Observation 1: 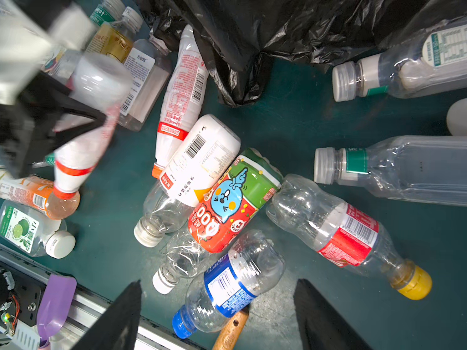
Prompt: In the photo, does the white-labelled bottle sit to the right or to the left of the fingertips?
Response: right

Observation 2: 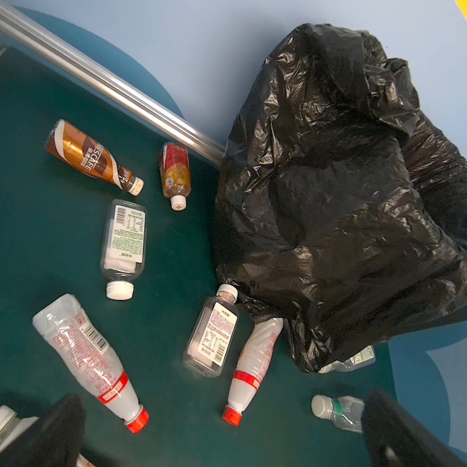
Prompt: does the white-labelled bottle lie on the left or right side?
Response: left

